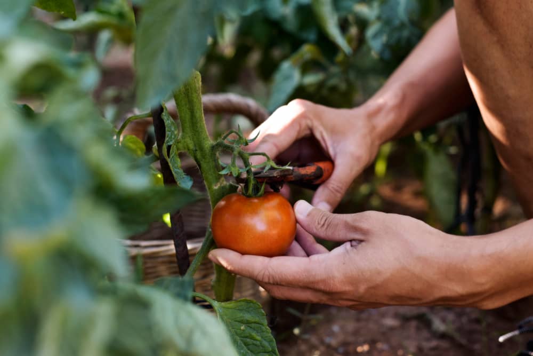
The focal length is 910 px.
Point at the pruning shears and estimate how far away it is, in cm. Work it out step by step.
Position in the image: (295, 175)
Endpoints: (237, 180), (332, 171)
Size in the image = √((332 − 237)² + (180 − 171)²) = 95 px
Physical size ≈ 8.7 cm
Distance = focal length × physical size ÷ size in the image = 910 × 8.7 ÷ 95 = 83.3 cm
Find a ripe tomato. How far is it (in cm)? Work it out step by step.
Position in the image: (253, 224)
Endpoints: (211, 221), (295, 227)
Size in the image = √((295 − 211)² + (227 − 221)²) = 84 px
Physical size ≈ 7.0 cm
Distance = focal length × physical size ÷ size in the image = 910 × 7.0 ÷ 84 = 75.8 cm
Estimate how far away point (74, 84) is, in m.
0.481
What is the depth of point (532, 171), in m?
0.918
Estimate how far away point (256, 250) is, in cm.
76.5
